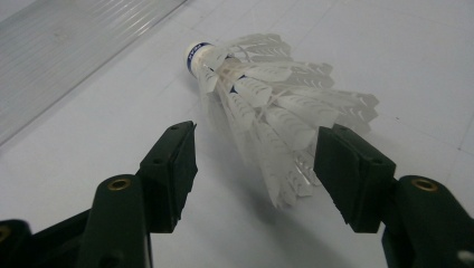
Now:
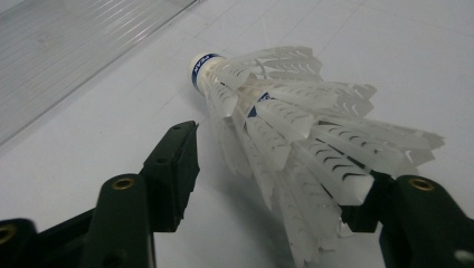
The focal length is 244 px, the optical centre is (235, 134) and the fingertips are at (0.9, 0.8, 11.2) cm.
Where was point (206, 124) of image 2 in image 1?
[200, 104]
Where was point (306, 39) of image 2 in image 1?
[291, 28]
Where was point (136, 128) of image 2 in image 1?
[141, 109]
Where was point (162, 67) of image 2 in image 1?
[163, 56]
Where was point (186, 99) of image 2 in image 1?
[183, 83]
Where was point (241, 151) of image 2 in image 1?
[225, 122]
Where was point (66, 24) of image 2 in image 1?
[77, 19]
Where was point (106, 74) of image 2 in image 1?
[114, 63]
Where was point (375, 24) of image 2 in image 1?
[353, 13]
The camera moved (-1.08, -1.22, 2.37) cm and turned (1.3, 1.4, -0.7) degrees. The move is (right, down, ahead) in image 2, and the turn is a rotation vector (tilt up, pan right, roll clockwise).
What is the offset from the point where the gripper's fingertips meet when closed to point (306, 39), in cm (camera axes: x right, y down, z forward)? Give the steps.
Match in image 1: (291, 28)
Lens distortion: small
Corrected for the turn = (291, 28) rotated by (-1.3, -1.4, 0.7) degrees = (285, 36)
Disparity in x = 285 - 306 = -21 px
Pixels from centre = 285 - 235 = 50 px
Depth = (focal length * move right - pixels from centre * move ahead) / disparity = (244 * (-1.08) - 50 * 2.37) / (-21) = (-263.52 - 118.5) / (-21) = -382.02 / (-21) = 18.2 cm
Right of the camera = (x - centre x) * depth / focal length = (306 - 235) * 18.2 / 244 = 5.3 cm
Down from the camera = (y - centre y) * depth / focal length = (39 - 134) * 18.2 / 244 = -7.1 cm
Offset = (right, down, depth) - fingertips = (5.3, -7.1, 18.2) - (0.9, 0.8, 11.2) = (4.4, -7.9, 7.0) cm
Would closing now pinch that exact spot? no
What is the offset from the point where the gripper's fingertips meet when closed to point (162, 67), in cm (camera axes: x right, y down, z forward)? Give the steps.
Match in image 1: (163, 56)
Lens distortion: small
Corrected for the turn = (163, 56) rotated by (-1.3, -1.4, 0.7) degrees = (158, 61)
Disparity in y = 61 - 67 = -6 px, too small to triangulate
Estimated depth ~ 17.7 cm
Right of the camera = (x - centre x) * depth / focal length = (162 - 235) * 17.7 / 244 = -5.3 cm
Down from the camera = (y - centre y) * depth / focal length = (67 - 134) * 17.7 / 244 = -4.9 cm
Offset = (right, down, depth) - fingertips = (-5.3, -4.9, 17.7) - (0.9, 0.8, 11.2) = (-6.2, -5.7, 6.5) cm
Would closing now pinch that exact spot? no
